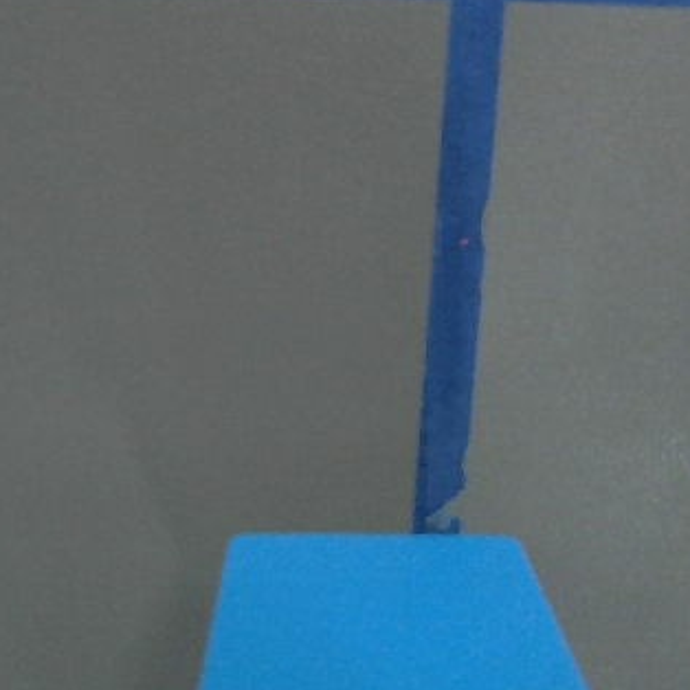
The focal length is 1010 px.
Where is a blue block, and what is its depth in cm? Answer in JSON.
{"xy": [359, 647], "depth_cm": 13.2}
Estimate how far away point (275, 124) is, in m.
0.194
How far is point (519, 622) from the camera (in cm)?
13.8
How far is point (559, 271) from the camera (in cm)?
19.6
